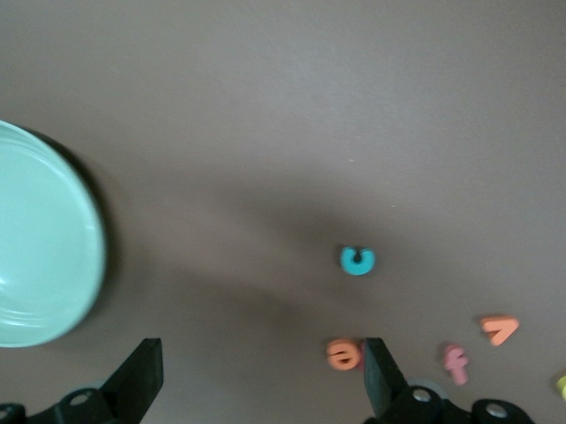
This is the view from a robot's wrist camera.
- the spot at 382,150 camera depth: 10.2 in
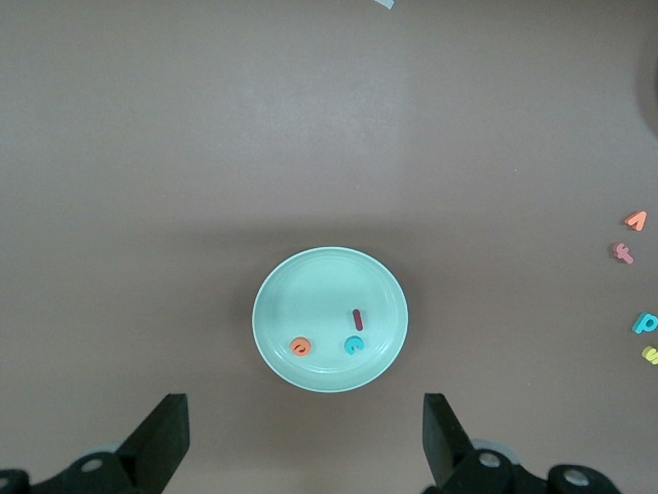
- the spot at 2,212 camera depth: 18.9 in
